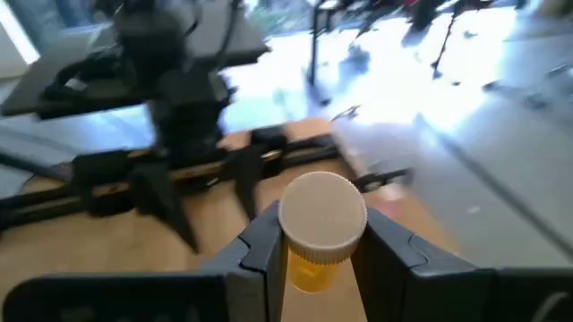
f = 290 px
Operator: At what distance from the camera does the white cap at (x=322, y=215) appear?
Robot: About 3.3 in from the camera.
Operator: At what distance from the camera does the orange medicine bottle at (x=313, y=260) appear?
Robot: About 3.3 in from the camera.
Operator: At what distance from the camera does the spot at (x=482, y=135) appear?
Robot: About 86.4 in from the camera.
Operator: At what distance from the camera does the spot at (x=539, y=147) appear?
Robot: About 82.4 in from the camera.
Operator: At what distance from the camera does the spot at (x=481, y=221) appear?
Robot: About 63.6 in from the camera.
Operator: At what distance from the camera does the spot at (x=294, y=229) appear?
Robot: About 3.2 in from the camera.
